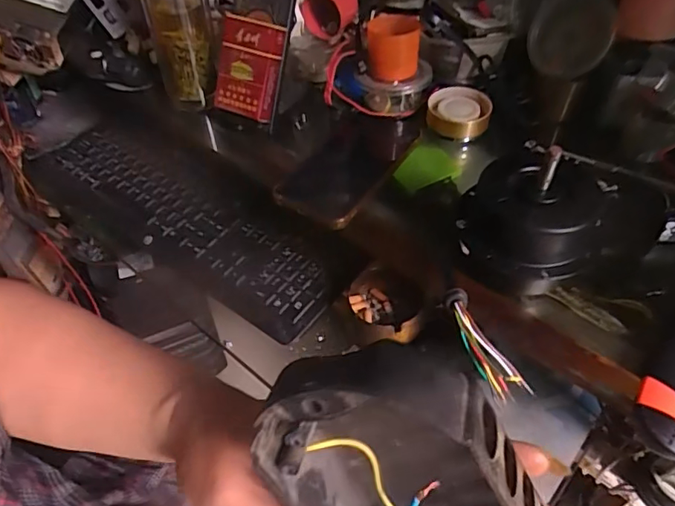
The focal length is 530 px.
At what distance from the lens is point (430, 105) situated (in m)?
0.57

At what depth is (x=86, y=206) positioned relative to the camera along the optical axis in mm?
685

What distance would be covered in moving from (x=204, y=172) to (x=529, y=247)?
1.444 ft

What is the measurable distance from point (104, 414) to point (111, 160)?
0.49 m

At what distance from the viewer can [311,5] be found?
21.94 inches

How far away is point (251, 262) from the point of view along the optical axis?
584mm

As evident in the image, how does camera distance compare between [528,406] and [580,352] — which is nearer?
[580,352]

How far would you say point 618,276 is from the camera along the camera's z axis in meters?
0.49

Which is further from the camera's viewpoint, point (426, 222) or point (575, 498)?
point (575, 498)

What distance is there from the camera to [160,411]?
272 millimetres

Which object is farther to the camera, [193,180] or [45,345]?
[193,180]

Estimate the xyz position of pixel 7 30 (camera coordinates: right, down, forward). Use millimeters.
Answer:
(-385, -257, 632)

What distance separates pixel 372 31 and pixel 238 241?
0.856 feet

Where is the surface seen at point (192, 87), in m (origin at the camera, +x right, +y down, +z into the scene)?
(-0.157, -0.178, 0.588)

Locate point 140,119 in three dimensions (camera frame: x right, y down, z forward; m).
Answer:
(-0.279, -0.187, 0.760)

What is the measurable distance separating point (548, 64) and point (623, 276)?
224mm

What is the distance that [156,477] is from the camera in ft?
1.57

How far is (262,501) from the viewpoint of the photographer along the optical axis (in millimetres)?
208

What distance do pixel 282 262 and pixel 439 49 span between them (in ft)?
0.93

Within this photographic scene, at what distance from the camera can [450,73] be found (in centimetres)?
62.4

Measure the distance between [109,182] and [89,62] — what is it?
0.467ft

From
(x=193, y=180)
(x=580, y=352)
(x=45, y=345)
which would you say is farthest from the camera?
(x=193, y=180)

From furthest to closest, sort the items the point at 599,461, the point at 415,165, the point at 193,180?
the point at 193,180 > the point at 415,165 > the point at 599,461
